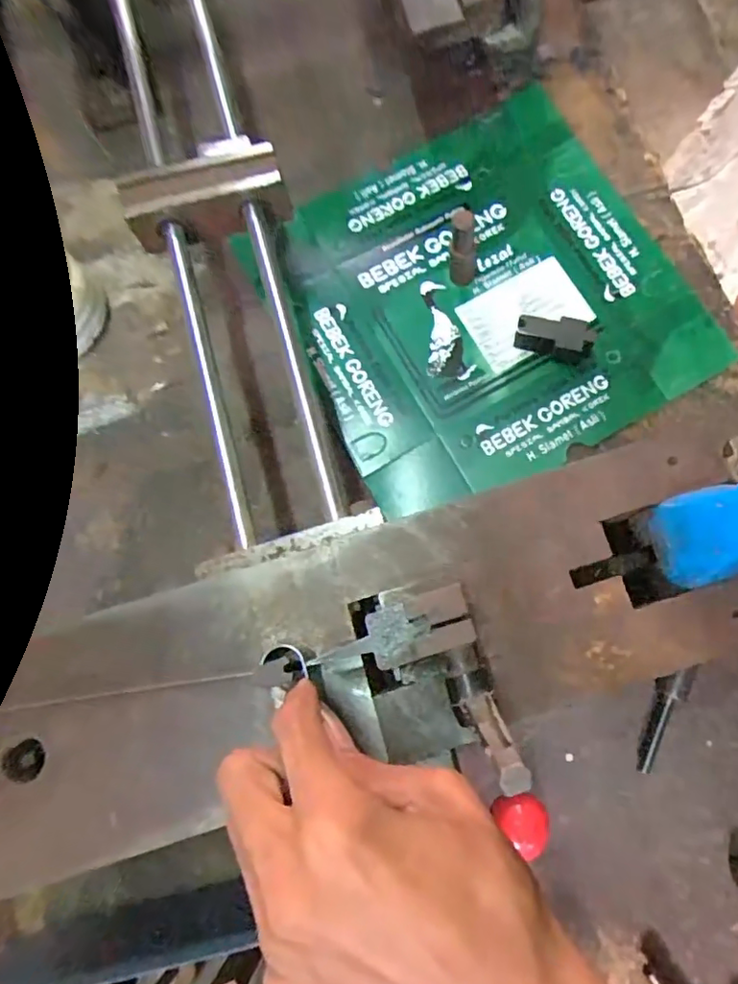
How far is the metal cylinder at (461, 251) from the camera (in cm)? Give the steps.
Edge pixels: (460, 207), (463, 287)
True span ≈ 5.8 cm
Span in the image = √((463 − 460)² + (287 − 207)²) = 80 px
Focal length ≈ 570 px
Depth = focal length × true span / span in the image = 570 × 5.8 / 80 = 41.3 cm
